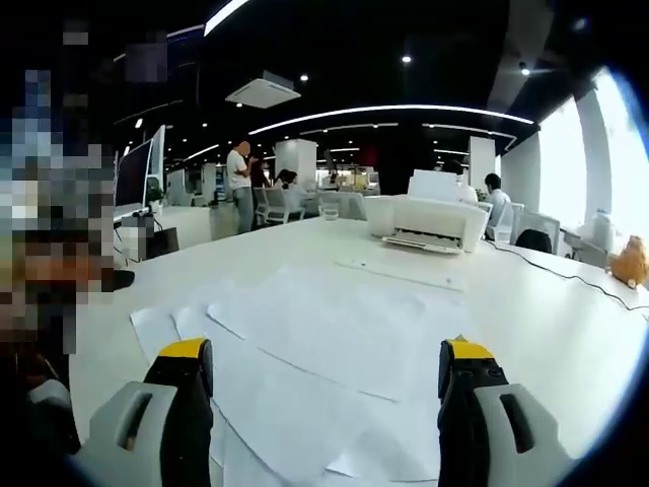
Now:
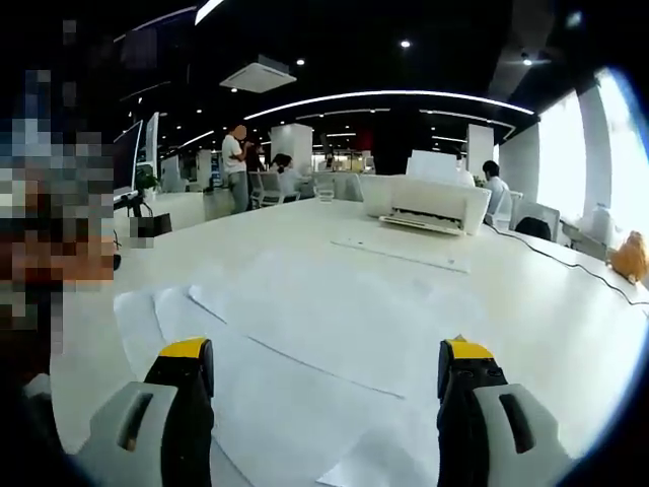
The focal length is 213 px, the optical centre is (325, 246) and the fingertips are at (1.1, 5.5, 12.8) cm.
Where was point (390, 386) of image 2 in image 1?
[389, 391]
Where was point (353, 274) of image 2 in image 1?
[356, 293]
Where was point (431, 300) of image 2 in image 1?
[430, 317]
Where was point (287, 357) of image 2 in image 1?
[295, 367]
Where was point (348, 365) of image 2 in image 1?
[349, 374]
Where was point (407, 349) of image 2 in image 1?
[405, 361]
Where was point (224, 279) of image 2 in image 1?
[234, 296]
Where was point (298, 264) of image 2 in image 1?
[306, 285]
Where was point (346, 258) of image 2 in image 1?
[349, 278]
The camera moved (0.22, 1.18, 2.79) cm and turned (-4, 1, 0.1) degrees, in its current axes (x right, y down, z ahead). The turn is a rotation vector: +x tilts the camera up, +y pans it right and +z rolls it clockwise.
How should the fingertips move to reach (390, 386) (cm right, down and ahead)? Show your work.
In image 1: (389, 391)
Lens distortion: too large to triangulate
Depth by eye ≈ 13.6 cm
Right of the camera ≈ 5.2 cm
Down from the camera ≈ 11.1 cm
From the fingertips = (right, down, depth) − fingertips = (5.2, 11.1, 13.6) − (1.1, 5.5, 12.8) = (4.1, 5.6, 0.8) cm
Between the fingers? no
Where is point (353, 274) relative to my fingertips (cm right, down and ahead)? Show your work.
In image 1: (356, 293)
Lens distortion: small
With the camera's turn undone = (356, 293) rotated by (4, -1, -0.1) degrees = (352, 277)
Disparity in y = 277 − 274 = 3 px, too small to triangulate
Depth by eye ≈ 32.2 cm
Right of the camera = (x − centre x) × depth ÷ focal length = (353 − 325) × 32.2 ÷ 213 = 4.2 cm
Down from the camera = (y − centre y) × depth ÷ focal length = (274 − 246) × 32.2 ÷ 213 = 4.2 cm
From the fingertips = (right, down, depth) − fingertips = (4.2, 4.2, 32.2) − (1.1, 5.5, 12.8) = (3.1, -1.3, 19.4) cm
Between the fingers? no
